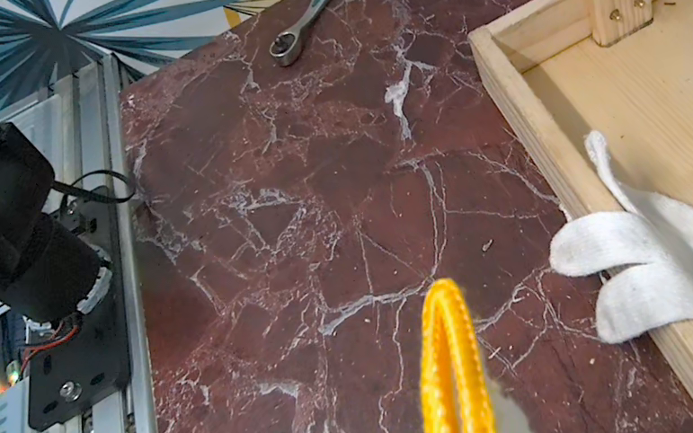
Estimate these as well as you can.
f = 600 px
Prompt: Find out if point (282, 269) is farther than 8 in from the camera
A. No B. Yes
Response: B. Yes

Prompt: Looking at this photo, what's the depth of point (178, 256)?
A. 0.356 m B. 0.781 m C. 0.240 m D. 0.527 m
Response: D. 0.527 m

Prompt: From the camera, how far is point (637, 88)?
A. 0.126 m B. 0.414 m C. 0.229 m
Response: B. 0.414 m

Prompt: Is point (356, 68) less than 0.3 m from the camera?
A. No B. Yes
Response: A. No

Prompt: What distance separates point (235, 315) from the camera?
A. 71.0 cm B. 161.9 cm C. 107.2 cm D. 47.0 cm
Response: D. 47.0 cm

